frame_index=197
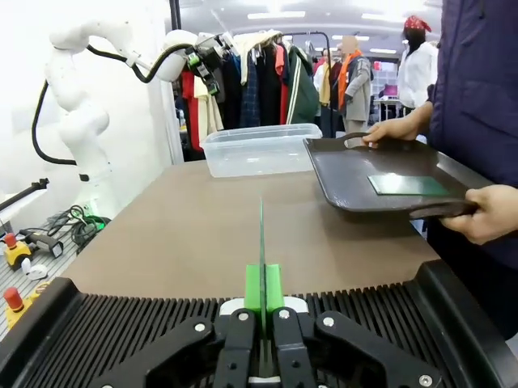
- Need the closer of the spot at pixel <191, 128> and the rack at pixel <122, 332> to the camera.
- The rack at pixel <122, 332>.
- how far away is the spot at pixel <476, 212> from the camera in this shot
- About 30.2 cm.
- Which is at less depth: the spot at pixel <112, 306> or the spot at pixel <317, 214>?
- The spot at pixel <112, 306>.
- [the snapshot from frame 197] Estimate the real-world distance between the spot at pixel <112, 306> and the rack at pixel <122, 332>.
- About 5.0 cm.
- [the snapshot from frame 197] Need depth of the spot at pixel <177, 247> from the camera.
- About 46.5 cm.
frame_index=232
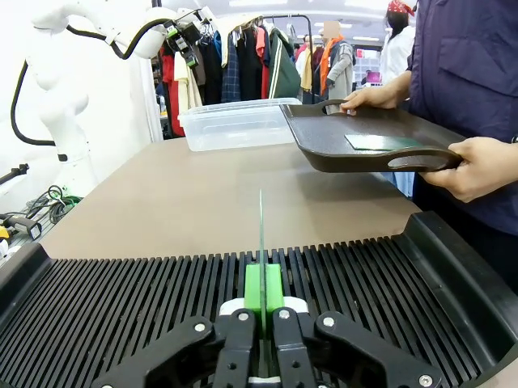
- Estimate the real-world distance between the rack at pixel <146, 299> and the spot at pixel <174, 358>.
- About 17.8 cm.
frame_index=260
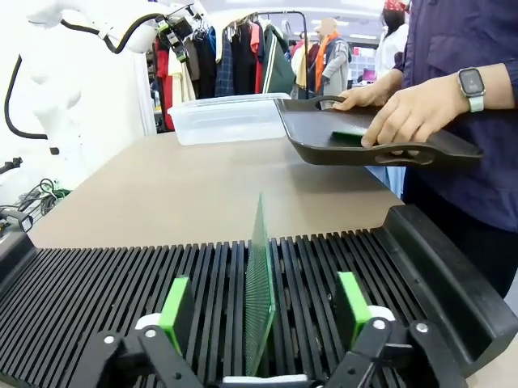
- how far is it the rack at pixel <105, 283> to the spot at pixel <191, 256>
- About 9.0 cm.
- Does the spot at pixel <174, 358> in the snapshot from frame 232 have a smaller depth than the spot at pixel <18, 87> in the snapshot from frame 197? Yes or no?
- Yes.
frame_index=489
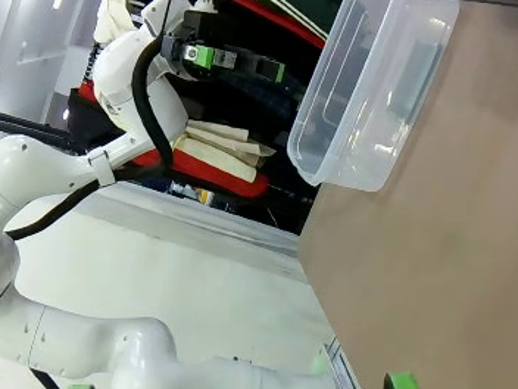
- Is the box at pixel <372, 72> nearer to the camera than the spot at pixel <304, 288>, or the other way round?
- The box at pixel <372, 72>.
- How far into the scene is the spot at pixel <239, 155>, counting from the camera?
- About 200.3 cm.
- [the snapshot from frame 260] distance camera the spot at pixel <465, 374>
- About 14.1 cm.
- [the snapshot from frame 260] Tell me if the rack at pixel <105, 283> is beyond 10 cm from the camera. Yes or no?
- Yes.
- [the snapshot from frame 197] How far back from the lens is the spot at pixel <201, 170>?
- About 90.4 cm.
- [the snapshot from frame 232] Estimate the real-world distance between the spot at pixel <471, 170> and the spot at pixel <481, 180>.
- About 1.7 cm.
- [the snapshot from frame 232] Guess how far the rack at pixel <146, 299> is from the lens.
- About 24.1 cm.
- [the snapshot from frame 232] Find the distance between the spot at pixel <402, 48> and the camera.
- About 188.2 cm.
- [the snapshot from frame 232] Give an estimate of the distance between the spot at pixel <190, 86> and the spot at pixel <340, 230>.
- About 183.2 cm.
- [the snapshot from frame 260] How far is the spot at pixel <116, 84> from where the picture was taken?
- About 168.2 cm.
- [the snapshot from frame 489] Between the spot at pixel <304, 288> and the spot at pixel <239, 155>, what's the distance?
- About 56.4 cm.
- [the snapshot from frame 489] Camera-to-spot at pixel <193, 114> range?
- About 191.7 cm.
